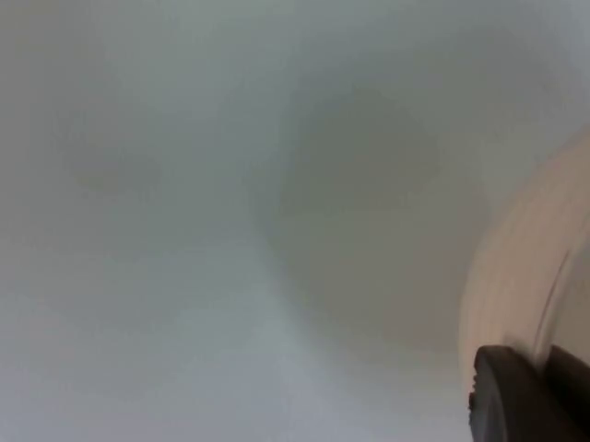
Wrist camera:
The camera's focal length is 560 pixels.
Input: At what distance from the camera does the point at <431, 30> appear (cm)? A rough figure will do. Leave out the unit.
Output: 20
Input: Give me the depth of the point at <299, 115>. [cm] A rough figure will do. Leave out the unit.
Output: 19
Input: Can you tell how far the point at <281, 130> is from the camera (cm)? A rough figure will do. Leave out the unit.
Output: 19
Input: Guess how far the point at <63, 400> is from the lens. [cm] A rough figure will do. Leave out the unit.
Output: 18
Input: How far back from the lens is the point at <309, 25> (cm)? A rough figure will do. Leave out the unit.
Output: 19
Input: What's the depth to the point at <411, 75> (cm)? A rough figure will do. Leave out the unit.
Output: 20
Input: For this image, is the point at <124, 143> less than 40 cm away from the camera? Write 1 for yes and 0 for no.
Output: 1
